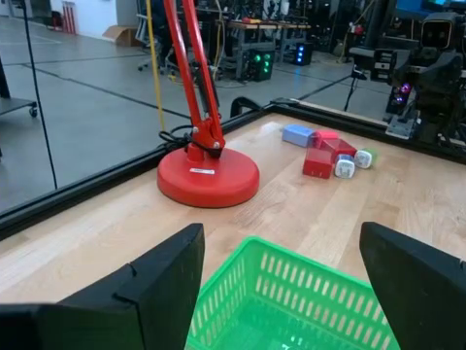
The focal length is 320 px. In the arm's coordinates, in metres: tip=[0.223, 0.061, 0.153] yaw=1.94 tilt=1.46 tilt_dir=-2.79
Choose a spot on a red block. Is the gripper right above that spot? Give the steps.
Red block: at (317, 163)
Spot straight below the gripper: below the picture
Offset right in the picture ~ 0.113 m
Offset up in the picture ~ 0.372 m
Picture right, in the arm's axes = (cos(yaw), sin(yaw)) = (cos(1.94), sin(1.94)) = (-0.361, 0.933)
Picture up, in the arm's axes = (-sin(yaw), cos(yaw)) = (-0.933, -0.361)
Move = offset right * picture right + offset up * picture up = 0.113 * (-0.361, 0.933) + 0.372 * (-0.933, -0.361) = (-0.388, -0.029) m
Target = tip + move = (0.223, 0.061) + (-0.388, -0.029) = (-0.165, 0.032) m
Distance to move = sqrt((-0.388)**2 + (-0.029)**2) = 0.389 m
Lined up (within 0.02 m)? 0.389 >= 0.02, so no
